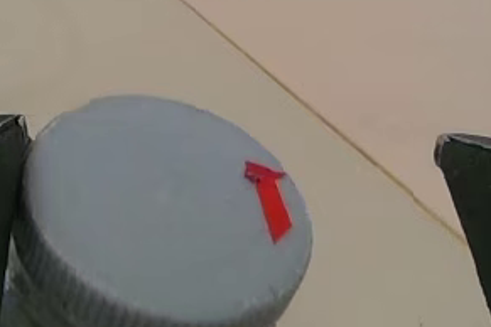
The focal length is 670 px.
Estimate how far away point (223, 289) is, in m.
0.09
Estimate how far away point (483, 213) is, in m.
0.09
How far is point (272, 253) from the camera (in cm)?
9.2
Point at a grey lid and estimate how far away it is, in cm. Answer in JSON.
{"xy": [142, 236], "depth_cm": 8.9}
